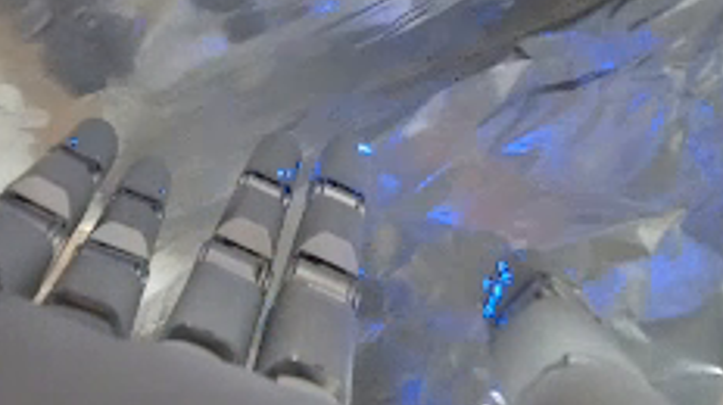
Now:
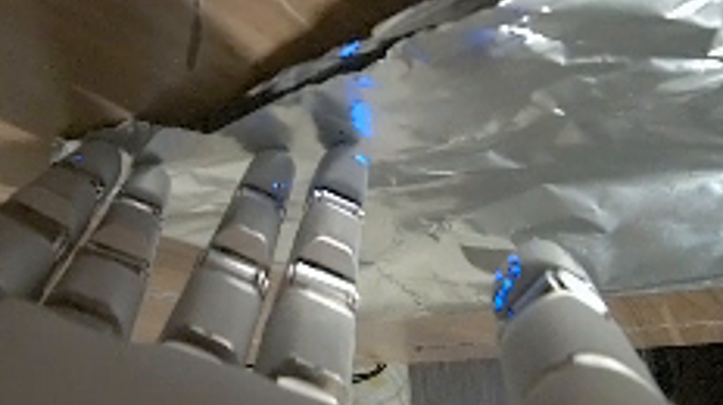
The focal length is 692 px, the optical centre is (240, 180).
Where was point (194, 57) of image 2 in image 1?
out of view
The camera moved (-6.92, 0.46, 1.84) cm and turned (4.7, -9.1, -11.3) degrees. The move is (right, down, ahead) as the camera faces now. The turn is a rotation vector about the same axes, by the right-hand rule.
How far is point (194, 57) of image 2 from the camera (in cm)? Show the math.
Match in image 1: out of view, so can't triangulate
Depth by eye ≈ 15.2 cm
